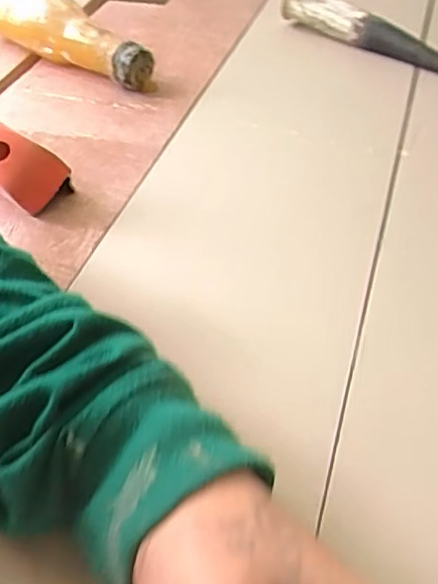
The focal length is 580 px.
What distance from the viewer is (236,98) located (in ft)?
1.485

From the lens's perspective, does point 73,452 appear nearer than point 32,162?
Yes

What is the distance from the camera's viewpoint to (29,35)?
0.474 metres

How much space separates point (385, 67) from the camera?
475mm

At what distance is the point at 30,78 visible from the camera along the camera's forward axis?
473mm

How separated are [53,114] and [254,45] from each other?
0.189 metres

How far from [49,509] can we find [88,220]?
0.660 ft

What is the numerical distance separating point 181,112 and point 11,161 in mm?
148

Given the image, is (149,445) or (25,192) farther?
(25,192)

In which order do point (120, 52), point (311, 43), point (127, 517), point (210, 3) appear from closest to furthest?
point (127, 517)
point (120, 52)
point (311, 43)
point (210, 3)

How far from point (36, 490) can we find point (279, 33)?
472 mm

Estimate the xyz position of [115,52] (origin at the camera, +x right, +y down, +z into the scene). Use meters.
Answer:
(-0.078, -0.177, 0.438)

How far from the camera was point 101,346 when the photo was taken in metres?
0.195

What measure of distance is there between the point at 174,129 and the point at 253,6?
23.1 cm

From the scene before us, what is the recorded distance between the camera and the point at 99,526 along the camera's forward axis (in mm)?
168

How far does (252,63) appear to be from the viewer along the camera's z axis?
489 millimetres

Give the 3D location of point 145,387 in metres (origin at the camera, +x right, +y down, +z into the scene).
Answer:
(-0.024, 0.031, 0.186)

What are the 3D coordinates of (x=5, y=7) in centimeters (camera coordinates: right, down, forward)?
(-17.9, -23.6, 48.9)

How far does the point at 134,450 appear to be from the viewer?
0.564 ft

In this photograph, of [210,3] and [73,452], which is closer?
[73,452]

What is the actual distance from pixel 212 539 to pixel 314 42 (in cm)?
46.9

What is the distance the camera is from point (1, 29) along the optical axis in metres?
0.507

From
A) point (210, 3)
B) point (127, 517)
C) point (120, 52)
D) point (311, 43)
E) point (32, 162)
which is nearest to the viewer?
point (127, 517)
